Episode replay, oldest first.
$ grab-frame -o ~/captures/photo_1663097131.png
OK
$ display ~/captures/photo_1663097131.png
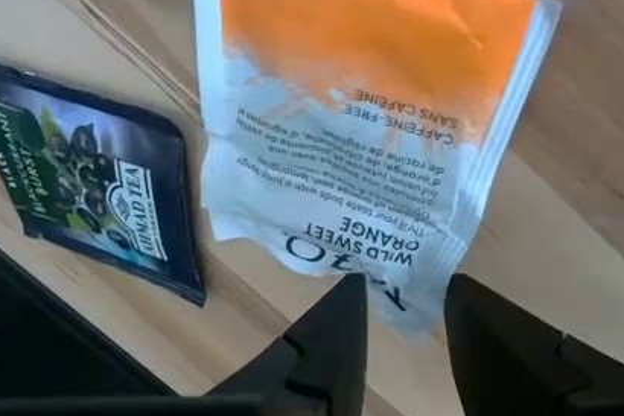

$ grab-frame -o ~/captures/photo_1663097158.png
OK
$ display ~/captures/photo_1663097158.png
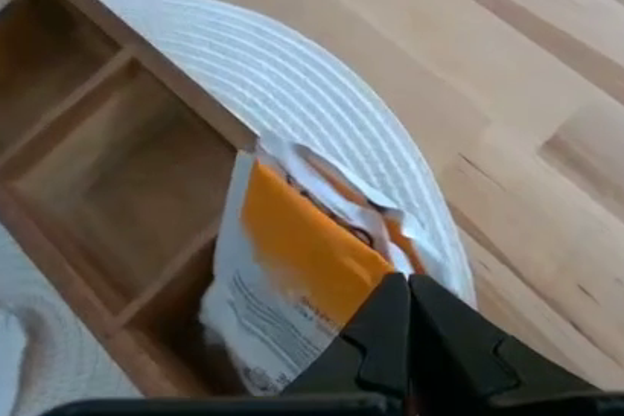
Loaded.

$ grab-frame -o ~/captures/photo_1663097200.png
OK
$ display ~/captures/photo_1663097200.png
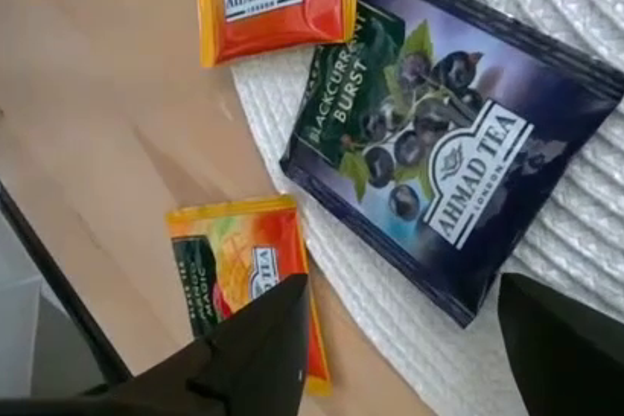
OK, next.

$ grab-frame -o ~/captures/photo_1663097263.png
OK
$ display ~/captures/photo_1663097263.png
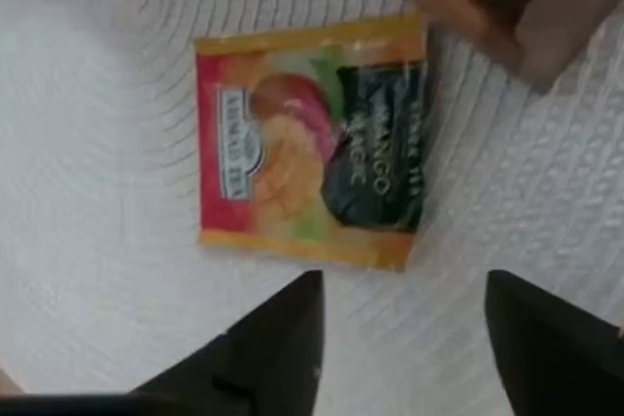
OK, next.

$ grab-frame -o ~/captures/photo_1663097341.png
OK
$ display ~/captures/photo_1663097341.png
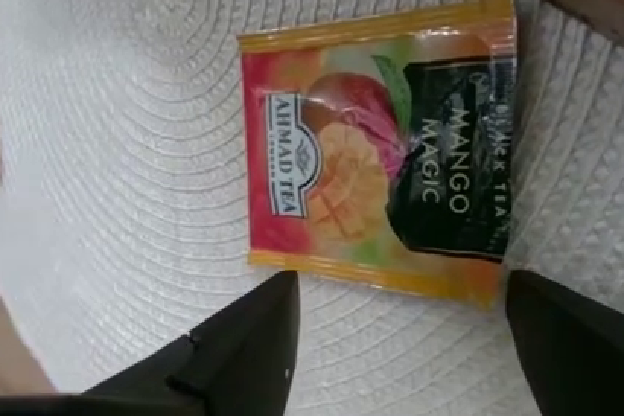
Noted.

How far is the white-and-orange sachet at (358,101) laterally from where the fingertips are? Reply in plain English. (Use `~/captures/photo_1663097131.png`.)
1.2cm to the left, roughly.
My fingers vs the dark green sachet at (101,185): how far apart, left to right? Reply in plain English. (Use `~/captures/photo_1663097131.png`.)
Looks like 8.5cm to the left.
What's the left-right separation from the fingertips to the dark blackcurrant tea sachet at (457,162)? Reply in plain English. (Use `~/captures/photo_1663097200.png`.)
That's 1.1cm to the right.
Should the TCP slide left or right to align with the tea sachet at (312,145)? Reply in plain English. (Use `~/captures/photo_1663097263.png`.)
From what I can see, left.
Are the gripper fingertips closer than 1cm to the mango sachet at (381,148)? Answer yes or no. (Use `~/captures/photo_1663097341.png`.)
no
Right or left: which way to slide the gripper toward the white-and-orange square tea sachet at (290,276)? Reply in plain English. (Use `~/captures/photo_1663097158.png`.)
That's left.
